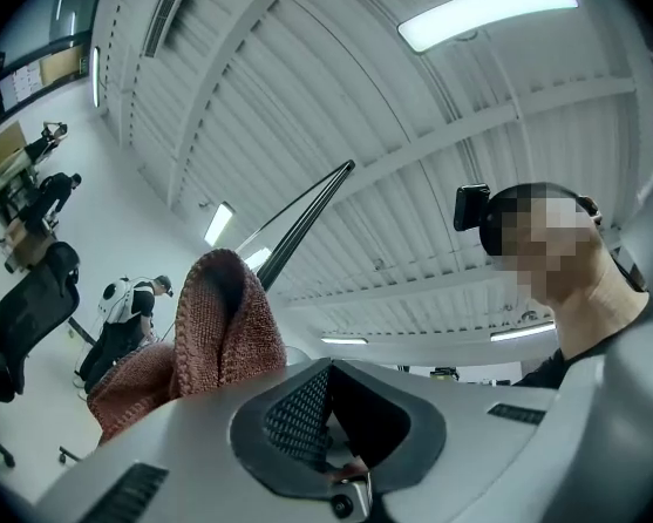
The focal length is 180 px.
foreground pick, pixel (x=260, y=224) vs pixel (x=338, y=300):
pixel (x=260, y=224)
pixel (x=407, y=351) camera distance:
11.1 ft
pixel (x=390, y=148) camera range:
4.0 ft
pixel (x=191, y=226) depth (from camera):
10.0 ft
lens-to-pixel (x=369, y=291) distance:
8.4 ft
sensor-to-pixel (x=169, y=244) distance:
8.7 ft
